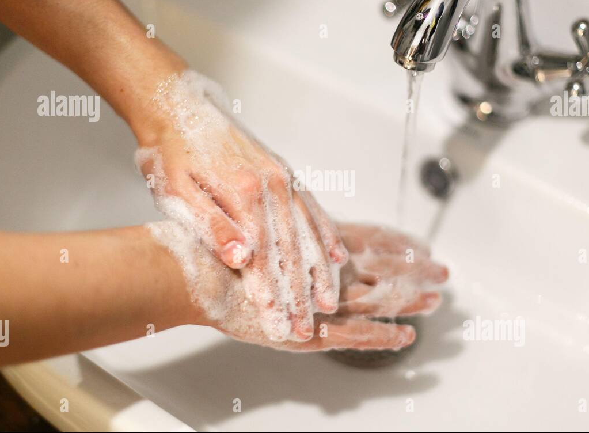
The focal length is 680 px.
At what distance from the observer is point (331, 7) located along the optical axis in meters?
0.85

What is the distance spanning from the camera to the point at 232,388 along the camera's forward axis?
704 mm

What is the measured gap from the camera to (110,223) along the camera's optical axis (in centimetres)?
82

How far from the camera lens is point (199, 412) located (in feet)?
2.24

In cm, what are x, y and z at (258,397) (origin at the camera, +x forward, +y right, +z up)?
(70, -4, -18)

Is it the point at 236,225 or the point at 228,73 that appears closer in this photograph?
the point at 236,225

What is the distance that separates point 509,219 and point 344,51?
0.28m

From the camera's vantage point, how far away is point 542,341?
74cm

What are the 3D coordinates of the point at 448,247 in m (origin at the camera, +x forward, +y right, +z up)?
(0.81, 0.18, -0.04)

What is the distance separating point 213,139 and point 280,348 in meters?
0.20

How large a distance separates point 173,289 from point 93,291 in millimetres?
71

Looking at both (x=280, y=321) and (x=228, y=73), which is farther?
(x=228, y=73)

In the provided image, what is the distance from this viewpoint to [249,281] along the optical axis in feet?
1.91

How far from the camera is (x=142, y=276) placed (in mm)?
542

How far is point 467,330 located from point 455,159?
0.63ft

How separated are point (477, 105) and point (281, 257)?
1.00 feet

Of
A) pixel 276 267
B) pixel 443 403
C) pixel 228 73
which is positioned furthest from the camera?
pixel 228 73

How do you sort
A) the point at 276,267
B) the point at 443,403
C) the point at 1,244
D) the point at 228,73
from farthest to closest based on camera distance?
the point at 228,73
the point at 443,403
the point at 276,267
the point at 1,244

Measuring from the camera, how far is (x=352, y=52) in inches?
31.9

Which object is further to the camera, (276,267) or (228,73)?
(228,73)

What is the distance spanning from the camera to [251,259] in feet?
1.91

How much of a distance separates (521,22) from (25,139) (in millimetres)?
537

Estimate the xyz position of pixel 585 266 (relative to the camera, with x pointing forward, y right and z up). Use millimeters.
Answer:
(712, 309, -53)
